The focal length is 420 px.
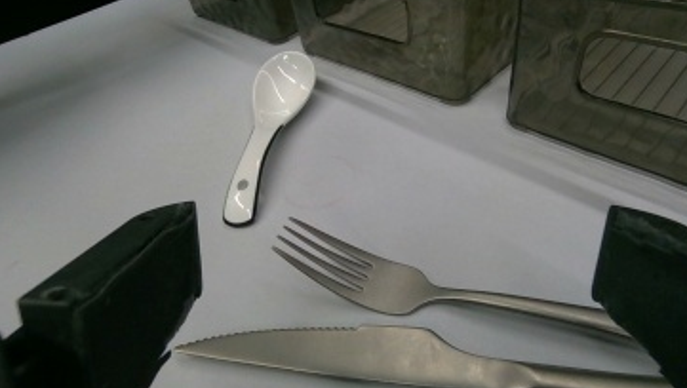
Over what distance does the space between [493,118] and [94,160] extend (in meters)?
0.253

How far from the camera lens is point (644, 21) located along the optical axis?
0.490 ft

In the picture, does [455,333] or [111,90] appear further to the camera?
[111,90]

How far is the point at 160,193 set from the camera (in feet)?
0.776

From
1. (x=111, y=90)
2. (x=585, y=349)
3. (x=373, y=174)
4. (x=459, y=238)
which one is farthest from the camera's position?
(x=111, y=90)

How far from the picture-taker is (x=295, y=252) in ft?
0.618

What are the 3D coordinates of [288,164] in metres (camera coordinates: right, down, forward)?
(-0.031, -0.017, 0.232)

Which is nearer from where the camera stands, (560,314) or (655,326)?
(655,326)

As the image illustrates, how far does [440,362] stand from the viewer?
5.55 inches

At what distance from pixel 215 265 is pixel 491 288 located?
120 millimetres

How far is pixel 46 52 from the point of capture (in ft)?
1.425

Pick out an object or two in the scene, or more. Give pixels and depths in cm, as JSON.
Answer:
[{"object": "white ceramic spoon", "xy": [267, 132], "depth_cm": 23.7}]

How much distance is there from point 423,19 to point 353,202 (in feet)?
0.354

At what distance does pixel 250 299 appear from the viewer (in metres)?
0.176

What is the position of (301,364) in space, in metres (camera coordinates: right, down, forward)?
(-0.015, 0.061, 0.149)

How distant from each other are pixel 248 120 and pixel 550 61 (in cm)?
17.9

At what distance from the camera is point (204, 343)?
0.163m

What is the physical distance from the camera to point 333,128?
0.811ft
